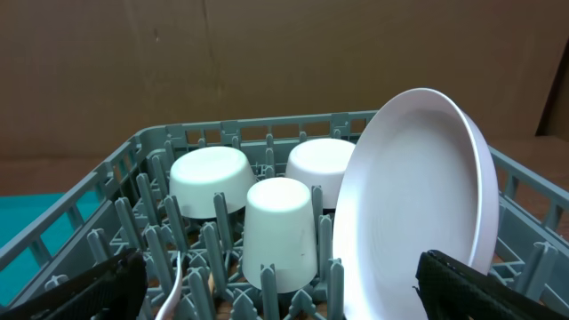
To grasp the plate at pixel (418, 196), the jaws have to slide right.
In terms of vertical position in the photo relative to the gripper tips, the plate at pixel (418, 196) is further up.
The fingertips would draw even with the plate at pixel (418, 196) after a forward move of 0.119 meters.
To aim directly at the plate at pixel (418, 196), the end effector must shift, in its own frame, down.
